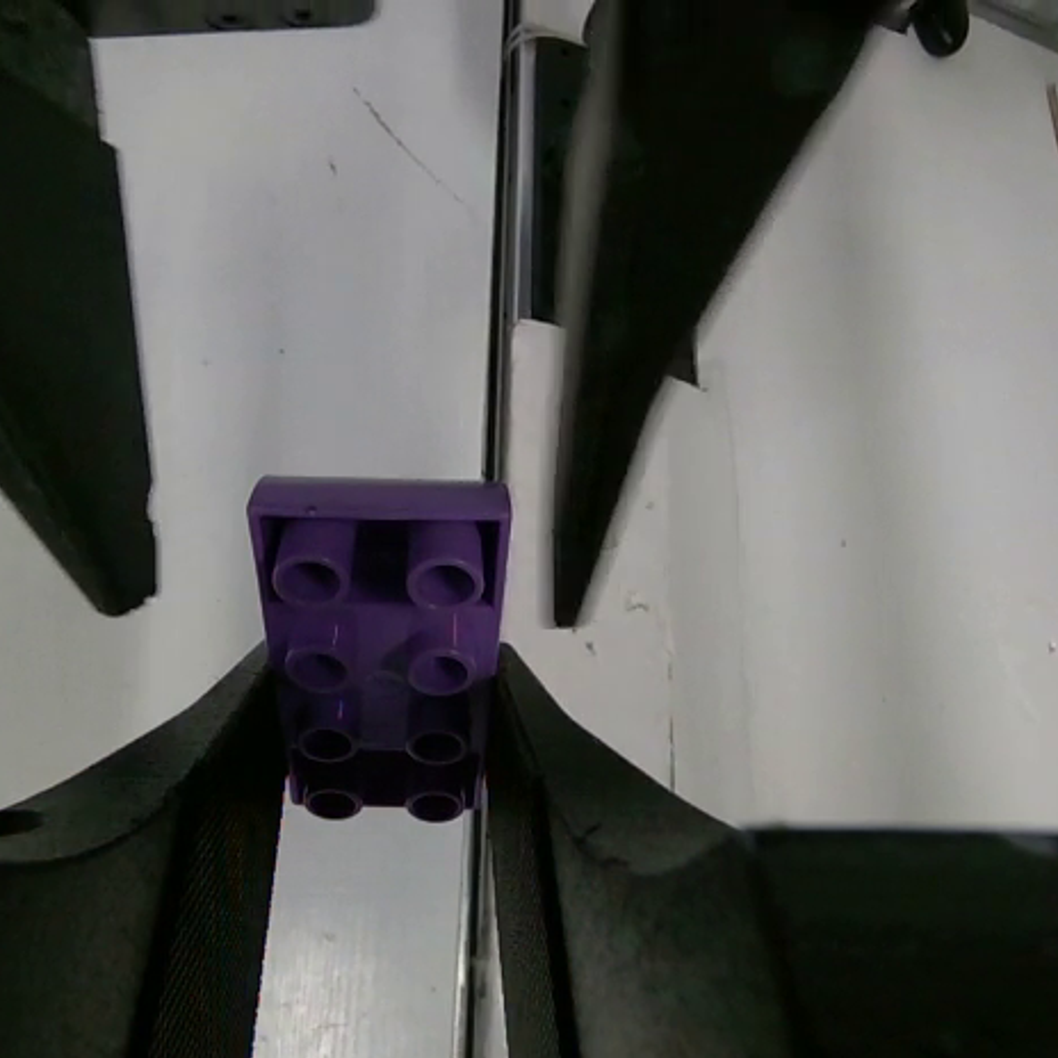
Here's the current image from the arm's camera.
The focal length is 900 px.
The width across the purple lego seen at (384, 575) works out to 3.1 centimetres.
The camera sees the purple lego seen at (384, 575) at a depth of 11.4 centimetres.
